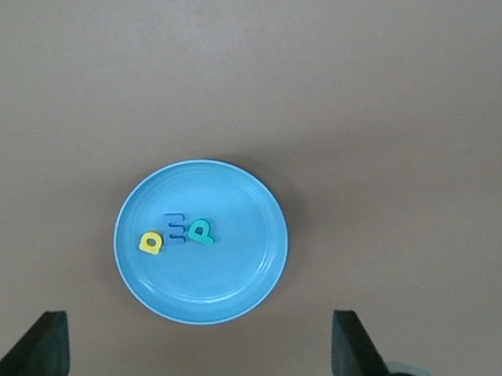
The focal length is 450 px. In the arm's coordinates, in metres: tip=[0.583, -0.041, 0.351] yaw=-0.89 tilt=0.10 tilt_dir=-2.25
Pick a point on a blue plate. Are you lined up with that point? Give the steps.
Blue plate: pixel (242, 275)
Going straight down, the gripper lands at: (214, 148)
Gap right in the picture ≈ 0.030 m
Gap up in the picture ≈ -0.152 m
Picture right, in the arm's axes = (cos(yaw), sin(yaw)) = (cos(-0.89), sin(-0.89)) = (0.629, -0.777)
Picture up, in the arm's axes = (-sin(yaw), cos(yaw)) = (0.777, 0.629)
Move = gap right × picture right + gap up × picture up = 0.030 × (0.629, -0.777) + (-0.152) × (0.777, 0.629) = (-0.099, -0.119) m
New position = tip + move = (0.583, -0.041) + (-0.099, -0.119) = (0.484, -0.160) m
Distance to move = √((-0.099)² + (-0.119)²) = 0.155 m
Lined up (within 0.02 m)? 0.155 ≥ 0.02, so no
